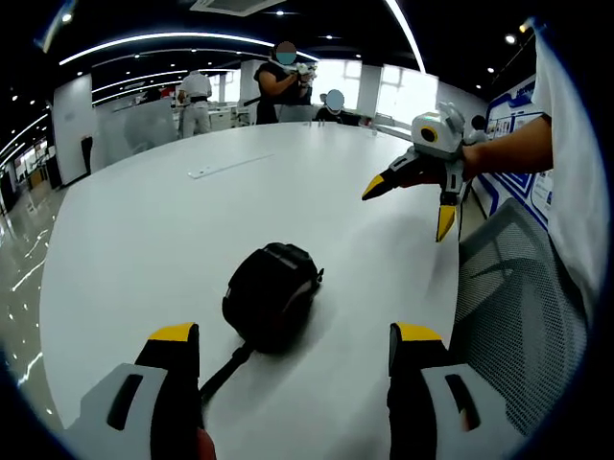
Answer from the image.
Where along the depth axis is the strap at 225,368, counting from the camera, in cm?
The strap at 225,368 sits about 13.8 centimeters away.
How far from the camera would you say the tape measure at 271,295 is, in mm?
That's 128 millimeters.
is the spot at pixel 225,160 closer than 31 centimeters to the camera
No.
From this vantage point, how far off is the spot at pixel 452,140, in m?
Estimated at 0.195 meters.
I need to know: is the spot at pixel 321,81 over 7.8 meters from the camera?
No.
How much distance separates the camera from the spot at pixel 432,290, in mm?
About 232 millimeters.
